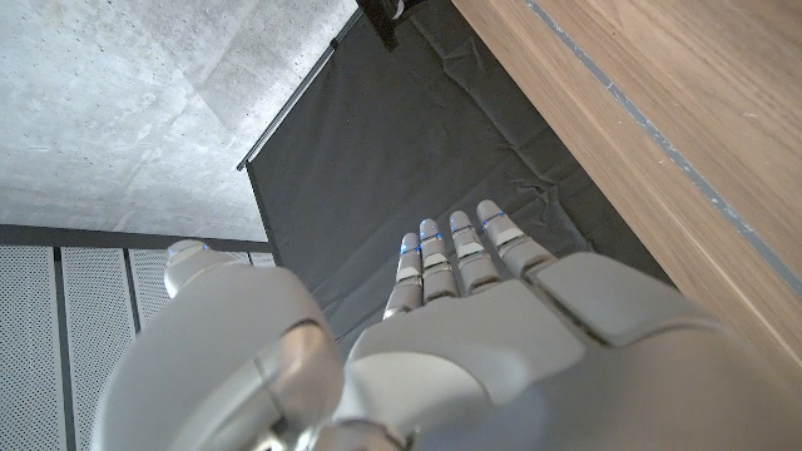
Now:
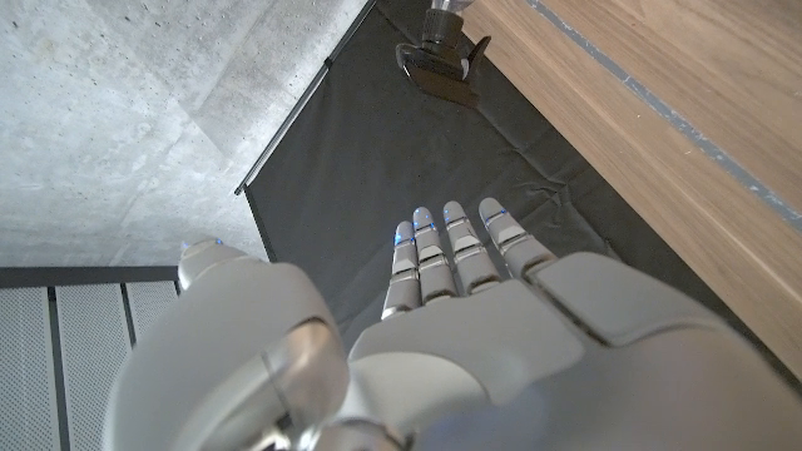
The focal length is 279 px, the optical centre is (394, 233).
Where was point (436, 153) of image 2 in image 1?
[434, 143]
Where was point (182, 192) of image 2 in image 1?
[185, 164]
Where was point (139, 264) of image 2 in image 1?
[142, 232]
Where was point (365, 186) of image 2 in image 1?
[363, 171]
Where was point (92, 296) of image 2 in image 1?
[95, 258]
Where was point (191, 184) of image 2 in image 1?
[194, 157]
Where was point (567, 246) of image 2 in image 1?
[554, 244]
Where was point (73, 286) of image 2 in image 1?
[77, 248]
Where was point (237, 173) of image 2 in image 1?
[240, 149]
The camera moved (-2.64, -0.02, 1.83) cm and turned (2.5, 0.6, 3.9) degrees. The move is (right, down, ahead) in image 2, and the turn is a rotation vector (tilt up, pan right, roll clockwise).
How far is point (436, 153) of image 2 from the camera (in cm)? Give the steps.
In image 1: (434, 143)
Lens distortion: small
Corrected for the turn = (434, 143) rotated by (-2.5, -0.6, -3.9) degrees = (425, 154)
Parallax in x = 425 - 436 = -11 px
Pixels from centre = 425 - 394 = 31 px
Depth = (focal length * move right - pixels from centre * move ahead) / parallax = (279 * (-2.64) - 31 * 1.83) / (-11) = (-736.56 - 56.73) / (-11) = -793.29 / (-11) = 72.1 cm
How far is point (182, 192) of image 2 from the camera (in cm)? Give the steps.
In image 1: (185, 164)
Lens distortion: small
Corrected for the turn = (185, 164) rotated by (-2.5, -0.6, -3.9) degrees = (178, 191)
Parallax in x = 178 - 182 = -4 px, too small to triangulate
Estimated depth ~ 108.2 cm
